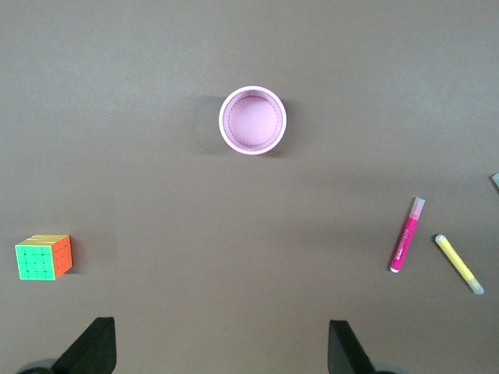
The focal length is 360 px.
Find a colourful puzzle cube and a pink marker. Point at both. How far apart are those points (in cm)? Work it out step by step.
Colourful puzzle cube: at (43, 254), depth ≈ 57.5 cm
Pink marker: at (405, 240), depth ≈ 60.6 cm
Offset across the image ≈ 59.1 cm
Depth offset = 60.6 - 57.5 = 3.1 cm
Total distance = sqrt(offset across the image^2 + depth offset^2) = sqrt(59.1^2 + 3.1^2) = 59.2 cm
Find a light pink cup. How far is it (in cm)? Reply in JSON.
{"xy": [253, 121], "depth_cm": 57.4}
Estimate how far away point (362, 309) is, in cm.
64.4
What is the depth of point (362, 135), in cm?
57.9
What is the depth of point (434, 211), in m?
0.603
